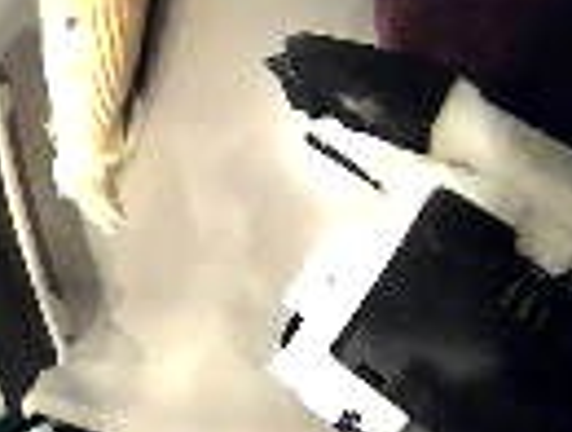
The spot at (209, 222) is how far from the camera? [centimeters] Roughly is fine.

I'd say 17 cm.

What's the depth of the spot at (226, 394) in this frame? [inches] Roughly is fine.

Around 7 in.

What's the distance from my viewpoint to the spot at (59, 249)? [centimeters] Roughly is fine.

Maybe 24 cm.

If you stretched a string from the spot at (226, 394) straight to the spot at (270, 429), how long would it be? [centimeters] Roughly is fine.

Looks like 3 cm.

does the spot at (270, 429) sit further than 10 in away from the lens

No.

